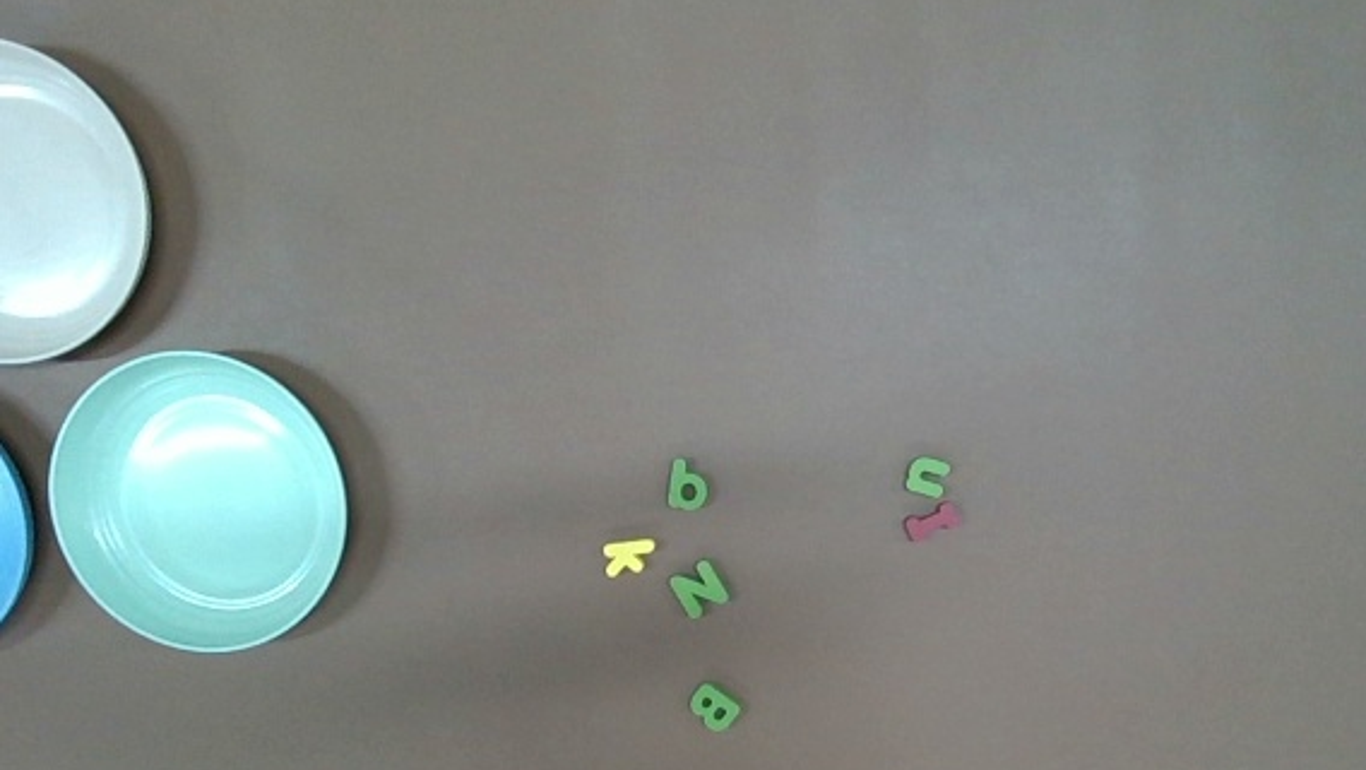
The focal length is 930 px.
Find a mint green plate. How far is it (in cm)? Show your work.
Pixel: (196, 477)
Edge pixels: (198, 352), (198, 650)
Size in pixels = 650 - 352 = 298 px
Physical size ≈ 19.8 cm
Depth = focal length · physical size / size in pixels = 930 · 19.8 / 298 = 61.8 cm
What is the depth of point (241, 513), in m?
0.62
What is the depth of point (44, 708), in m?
0.66
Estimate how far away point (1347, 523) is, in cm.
59.1
